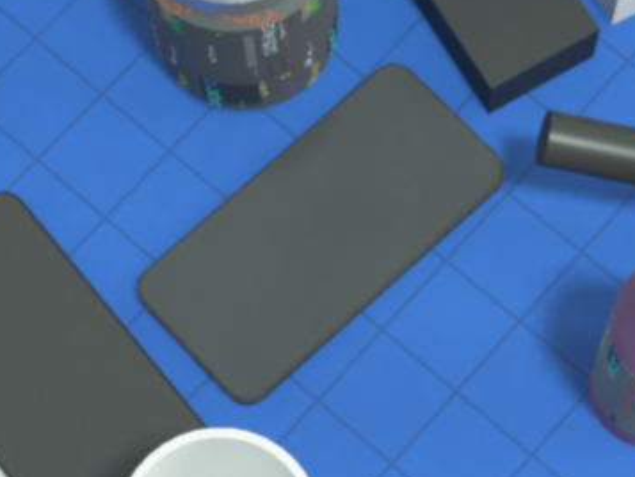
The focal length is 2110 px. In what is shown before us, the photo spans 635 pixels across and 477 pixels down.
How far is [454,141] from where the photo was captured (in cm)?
86.3

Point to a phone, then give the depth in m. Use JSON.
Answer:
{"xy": [319, 234], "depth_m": 0.852}

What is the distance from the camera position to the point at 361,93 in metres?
0.871

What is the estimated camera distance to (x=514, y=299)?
84.9cm

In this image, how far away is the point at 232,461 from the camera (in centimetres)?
75.1

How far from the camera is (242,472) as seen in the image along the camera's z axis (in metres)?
0.760
